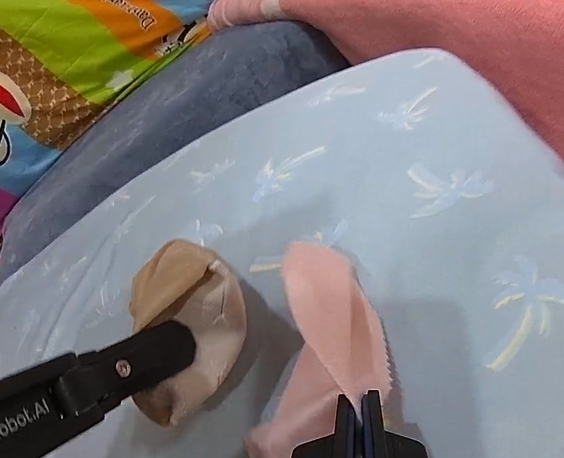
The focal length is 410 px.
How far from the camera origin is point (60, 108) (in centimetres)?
82.1

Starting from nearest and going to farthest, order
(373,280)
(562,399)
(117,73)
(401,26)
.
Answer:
(562,399) → (373,280) → (401,26) → (117,73)

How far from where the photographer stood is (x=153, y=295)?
155 millimetres

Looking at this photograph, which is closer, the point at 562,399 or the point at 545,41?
the point at 562,399

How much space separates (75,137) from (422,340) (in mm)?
950

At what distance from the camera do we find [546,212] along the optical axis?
16.1cm

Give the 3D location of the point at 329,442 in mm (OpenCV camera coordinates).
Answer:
(10, 51, 89)

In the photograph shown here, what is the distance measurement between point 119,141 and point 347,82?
44.6cm

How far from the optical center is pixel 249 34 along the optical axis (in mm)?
688

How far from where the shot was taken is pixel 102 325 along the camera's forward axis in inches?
11.14

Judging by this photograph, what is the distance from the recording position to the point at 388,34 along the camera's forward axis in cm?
43.8

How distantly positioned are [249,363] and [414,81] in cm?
23.8

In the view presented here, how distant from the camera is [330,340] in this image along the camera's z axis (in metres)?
0.13

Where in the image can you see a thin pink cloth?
(329, 300)

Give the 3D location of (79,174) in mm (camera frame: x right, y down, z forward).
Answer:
(-343, -104, 641)

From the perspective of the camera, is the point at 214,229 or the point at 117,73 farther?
the point at 117,73

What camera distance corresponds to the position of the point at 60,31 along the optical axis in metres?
0.73

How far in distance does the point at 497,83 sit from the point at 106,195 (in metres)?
0.53
